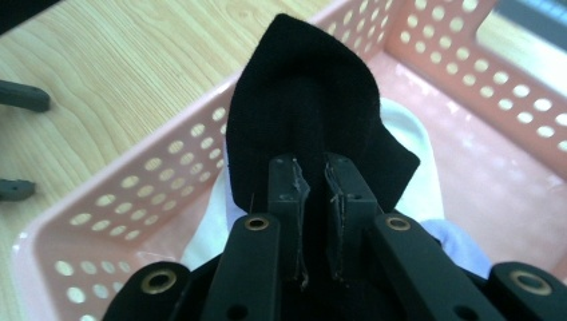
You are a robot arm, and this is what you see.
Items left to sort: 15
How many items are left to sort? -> There are 15 items left to sort.
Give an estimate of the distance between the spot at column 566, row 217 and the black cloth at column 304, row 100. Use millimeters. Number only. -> 208
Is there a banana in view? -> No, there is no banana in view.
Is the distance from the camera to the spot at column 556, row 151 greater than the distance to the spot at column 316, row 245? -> Yep.
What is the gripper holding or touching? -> It seems to be holding a piece of black fabric.
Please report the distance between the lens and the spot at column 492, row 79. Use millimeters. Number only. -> 202
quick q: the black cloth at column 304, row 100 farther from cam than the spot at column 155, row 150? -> Nope.
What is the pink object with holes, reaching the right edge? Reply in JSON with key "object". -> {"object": "plastic basket"}
